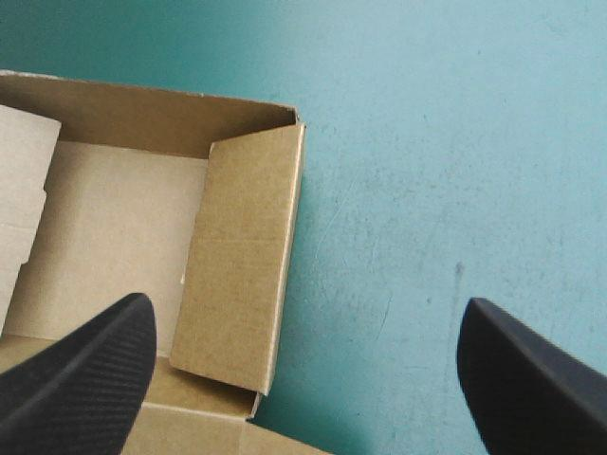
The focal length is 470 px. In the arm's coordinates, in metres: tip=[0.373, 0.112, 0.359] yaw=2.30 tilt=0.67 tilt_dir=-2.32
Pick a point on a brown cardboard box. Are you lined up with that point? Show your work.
Brown cardboard box: at (172, 187)
Going straight down, the gripper lands at: (324, 346)
Gap right in the image ~ -0.140 m
Gap up in the image ~ 0.137 m
Image right, in the arm's axes = (cos(yaw), sin(yaw)) = (cos(2.30), sin(2.30)) = (-0.666, 0.746)
Image up, in the arm's axes = (-sin(yaw), cos(yaw)) = (-0.746, -0.666)
Move = gap right * image right + gap up * image up = -0.140 * (-0.666, 0.746) + 0.137 * (-0.746, -0.666) = (-0.009, -0.196) m
Target = tip + move = (0.373, 0.112) + (-0.009, -0.196) = (0.364, -0.084) m
Length of the move = sqrt((-0.009)**2 + (-0.196)**2) = 0.196 m
Lined up (within 0.02 m)? 0.196 >= 0.02, so no
